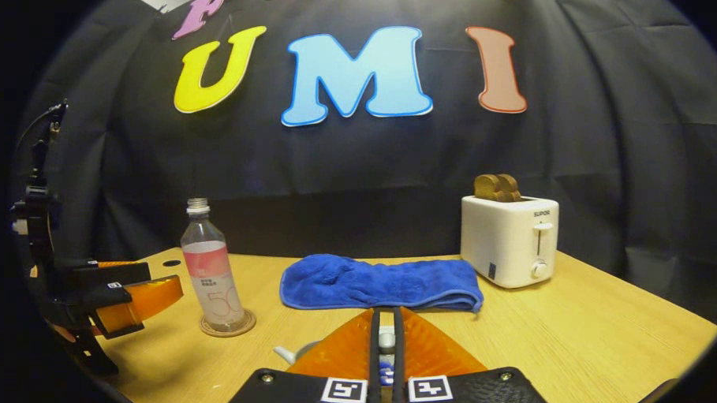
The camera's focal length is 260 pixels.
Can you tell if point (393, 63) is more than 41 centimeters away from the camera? Yes
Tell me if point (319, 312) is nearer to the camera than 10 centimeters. No
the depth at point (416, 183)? About 59.5 centimeters
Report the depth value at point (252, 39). About 56.7 centimeters
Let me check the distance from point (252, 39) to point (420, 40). About 50.5 centimeters
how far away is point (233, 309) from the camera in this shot About 28.1 centimeters
